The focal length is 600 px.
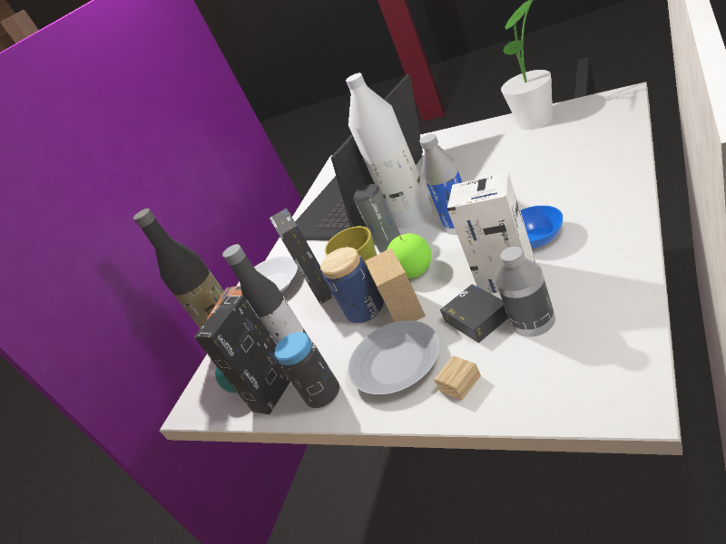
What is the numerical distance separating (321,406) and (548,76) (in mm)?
850

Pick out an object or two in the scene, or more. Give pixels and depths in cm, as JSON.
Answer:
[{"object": "plate", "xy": [393, 357], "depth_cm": 93.4}, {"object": "box", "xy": [244, 354], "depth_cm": 90.6}, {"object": "bottle", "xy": [181, 270], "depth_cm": 102.7}]

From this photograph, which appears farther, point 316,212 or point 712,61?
point 316,212

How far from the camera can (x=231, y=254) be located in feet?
2.986

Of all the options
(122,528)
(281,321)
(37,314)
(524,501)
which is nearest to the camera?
(281,321)

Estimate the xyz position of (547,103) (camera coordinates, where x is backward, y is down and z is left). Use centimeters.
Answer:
(-128.7, -36.2, -39.7)

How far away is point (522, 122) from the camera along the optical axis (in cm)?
132.2

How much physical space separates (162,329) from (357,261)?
0.531m

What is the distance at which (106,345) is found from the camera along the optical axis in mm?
1151

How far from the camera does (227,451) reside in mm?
1411

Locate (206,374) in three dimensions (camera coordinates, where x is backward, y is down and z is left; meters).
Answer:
(-1.103, 0.188, 0.288)

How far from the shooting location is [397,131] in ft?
3.665

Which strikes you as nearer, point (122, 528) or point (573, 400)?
point (573, 400)

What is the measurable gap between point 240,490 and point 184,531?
332mm

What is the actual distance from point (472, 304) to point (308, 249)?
12.48 inches

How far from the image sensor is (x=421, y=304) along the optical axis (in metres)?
1.013

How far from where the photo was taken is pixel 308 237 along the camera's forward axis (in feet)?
4.359

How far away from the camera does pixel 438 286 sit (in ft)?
3.380
